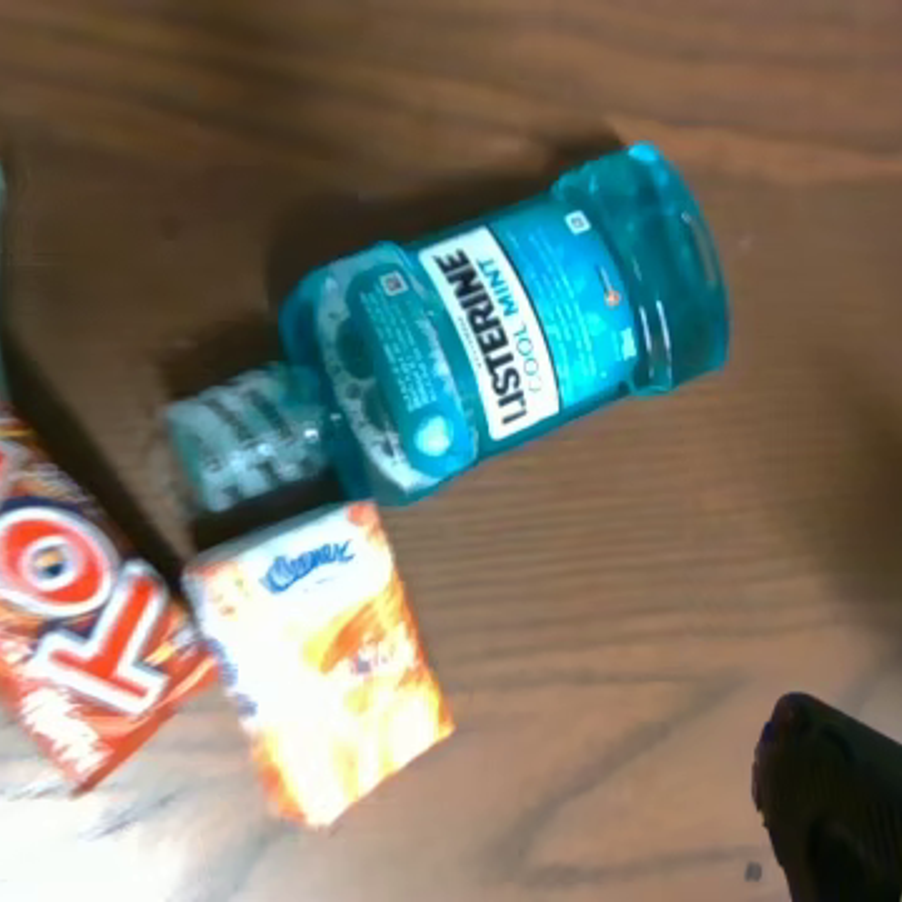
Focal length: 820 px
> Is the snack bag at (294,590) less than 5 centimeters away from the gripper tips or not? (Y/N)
N
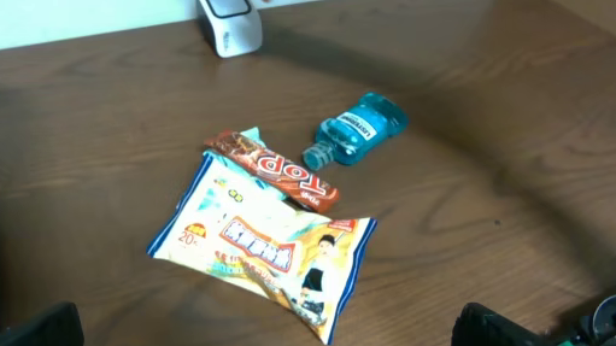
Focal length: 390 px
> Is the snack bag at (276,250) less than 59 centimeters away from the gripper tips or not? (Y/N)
Y
